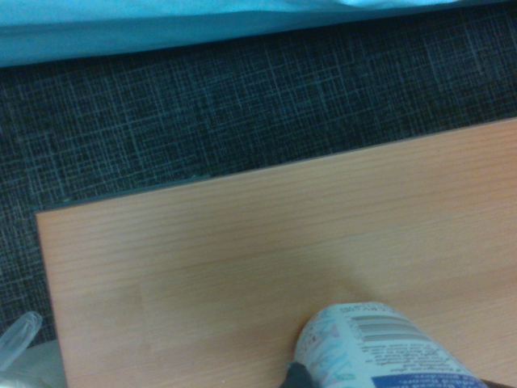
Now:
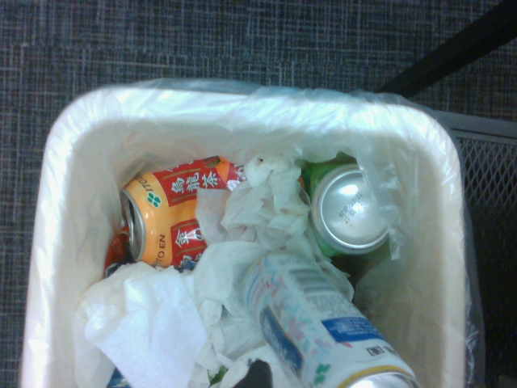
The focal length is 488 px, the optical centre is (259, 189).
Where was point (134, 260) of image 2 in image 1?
out of view
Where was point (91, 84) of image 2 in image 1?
out of view
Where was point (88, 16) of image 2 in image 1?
out of view
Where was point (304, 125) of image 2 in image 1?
out of view
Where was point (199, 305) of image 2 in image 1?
out of view
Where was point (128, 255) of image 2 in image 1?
out of view
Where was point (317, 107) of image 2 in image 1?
out of view
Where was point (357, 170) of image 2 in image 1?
out of view
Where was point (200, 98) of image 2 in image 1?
out of view
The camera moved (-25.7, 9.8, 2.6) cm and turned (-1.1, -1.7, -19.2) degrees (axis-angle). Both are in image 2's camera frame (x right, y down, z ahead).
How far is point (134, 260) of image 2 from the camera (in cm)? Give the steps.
In image 1: out of view, so can't triangulate
Depth: about 37.2 cm
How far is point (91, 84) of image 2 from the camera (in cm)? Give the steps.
In image 1: out of view, so can't triangulate
Depth: about 63.6 cm
